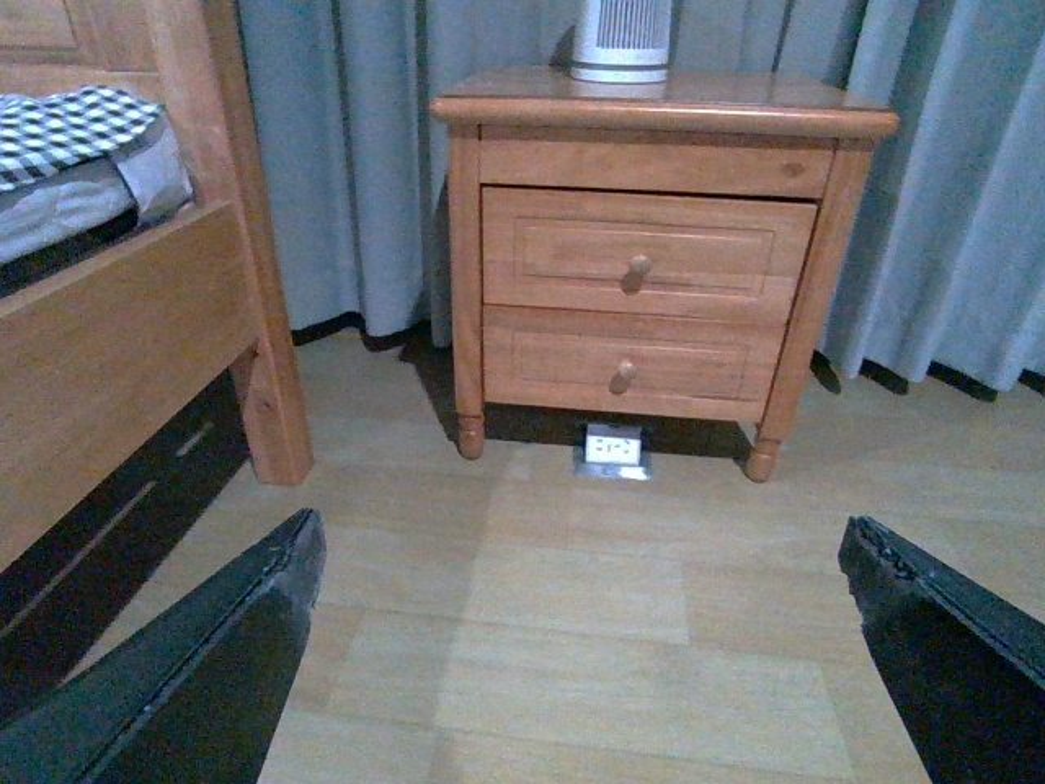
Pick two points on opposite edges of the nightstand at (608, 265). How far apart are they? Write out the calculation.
Physical span ≈ 44.4 cm
Opposite edges: (452, 253), (833, 283)
Span in pixels = √((833 - 452)² + (283 - 253)²) = 382 px
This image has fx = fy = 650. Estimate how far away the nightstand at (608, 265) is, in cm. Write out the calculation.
Distance from the camera = focal length · physical span / span in pixels = 650 · 44.4 / 382 = 75.5 cm
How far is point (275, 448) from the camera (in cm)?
85.9
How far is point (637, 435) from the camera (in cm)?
98.0
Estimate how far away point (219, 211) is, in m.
0.661
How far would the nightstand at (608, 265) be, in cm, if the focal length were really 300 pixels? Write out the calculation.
Distance from the camera = focal length · physical span / span in pixels = 300 · 44.4 / 382 = 34.9 cm
